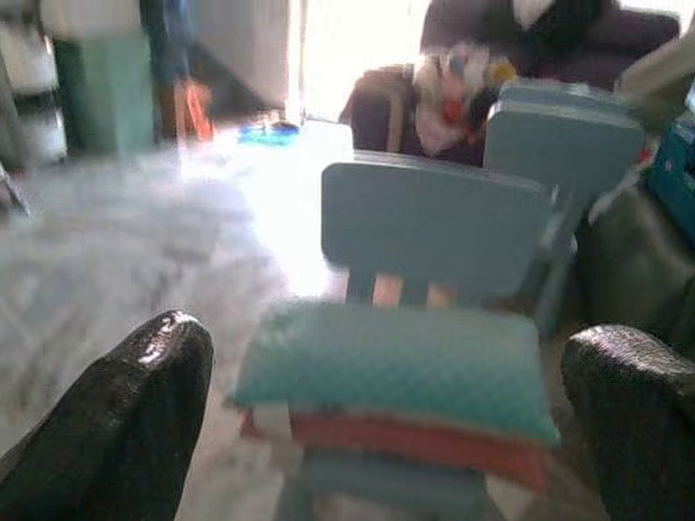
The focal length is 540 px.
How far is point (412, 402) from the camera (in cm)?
72.1
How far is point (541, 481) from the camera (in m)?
0.76
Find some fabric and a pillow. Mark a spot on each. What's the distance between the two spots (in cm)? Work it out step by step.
Fabric: pixel (516, 460), depth ≈ 74.6 cm
Pillow: pixel (463, 368), depth ≈ 73.8 cm
Gap in the image plane ≈ 14.9 cm
Depth gap = 74.6 - 73.8 = 0.8 cm
Distance = sqrt(gap in the image plane^2 + depth gap^2) = sqrt(14.9^2 + 0.8^2) = 14.9 cm
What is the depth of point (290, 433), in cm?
74.0
